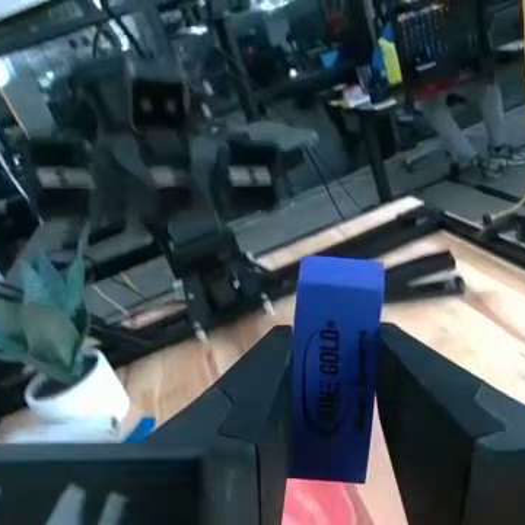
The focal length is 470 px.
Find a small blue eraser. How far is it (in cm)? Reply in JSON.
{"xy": [340, 283], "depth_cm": 9.7}
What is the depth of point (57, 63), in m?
3.038
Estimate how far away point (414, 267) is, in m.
0.587
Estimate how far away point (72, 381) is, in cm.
54.4
